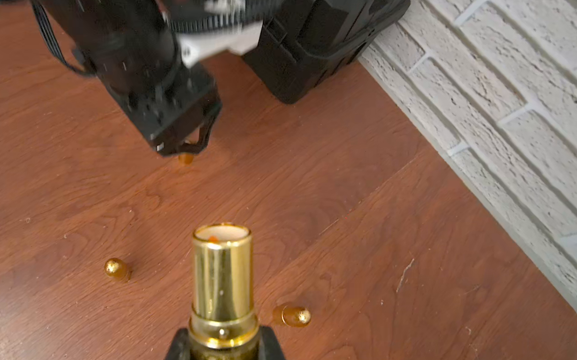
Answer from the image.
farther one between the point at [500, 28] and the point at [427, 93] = point at [427, 93]
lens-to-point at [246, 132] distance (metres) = 0.432
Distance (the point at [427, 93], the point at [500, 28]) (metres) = 0.122
